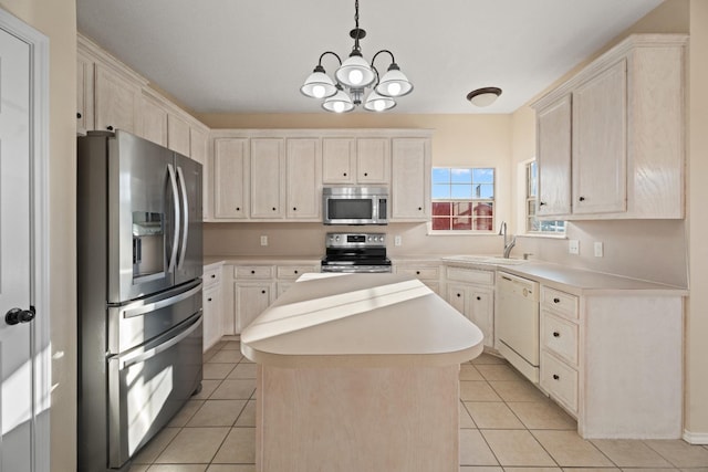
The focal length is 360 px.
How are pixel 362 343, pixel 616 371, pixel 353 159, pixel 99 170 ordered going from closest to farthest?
pixel 362 343 < pixel 99 170 < pixel 616 371 < pixel 353 159

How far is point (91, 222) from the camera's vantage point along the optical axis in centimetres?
176

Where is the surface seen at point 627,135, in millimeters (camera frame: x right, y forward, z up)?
(1644, 2146, 604)

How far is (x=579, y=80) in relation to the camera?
8.30 ft

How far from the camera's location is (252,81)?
3.43 metres

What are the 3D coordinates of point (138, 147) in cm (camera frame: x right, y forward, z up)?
(-116, 192, 48)

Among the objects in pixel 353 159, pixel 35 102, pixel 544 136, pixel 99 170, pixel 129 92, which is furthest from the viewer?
pixel 353 159

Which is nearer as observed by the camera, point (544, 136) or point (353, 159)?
point (544, 136)

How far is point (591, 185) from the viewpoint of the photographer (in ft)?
8.03

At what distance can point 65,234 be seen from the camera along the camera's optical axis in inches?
64.1

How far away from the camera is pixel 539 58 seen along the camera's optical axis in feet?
9.70

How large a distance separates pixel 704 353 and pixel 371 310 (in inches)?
80.2

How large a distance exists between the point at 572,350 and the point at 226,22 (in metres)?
3.13

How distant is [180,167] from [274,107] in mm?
2115

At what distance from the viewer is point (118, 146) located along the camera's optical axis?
1.77m

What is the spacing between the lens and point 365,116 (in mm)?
4398

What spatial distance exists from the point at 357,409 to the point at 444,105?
3.74 m

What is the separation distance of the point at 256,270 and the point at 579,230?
10.3ft

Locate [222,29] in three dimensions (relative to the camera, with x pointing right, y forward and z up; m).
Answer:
(-0.93, 2.53, 1.46)

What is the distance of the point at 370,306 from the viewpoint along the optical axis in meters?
1.61

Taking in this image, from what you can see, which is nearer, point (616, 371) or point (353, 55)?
point (353, 55)

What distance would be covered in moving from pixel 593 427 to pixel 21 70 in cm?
337

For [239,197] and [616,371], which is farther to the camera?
[239,197]
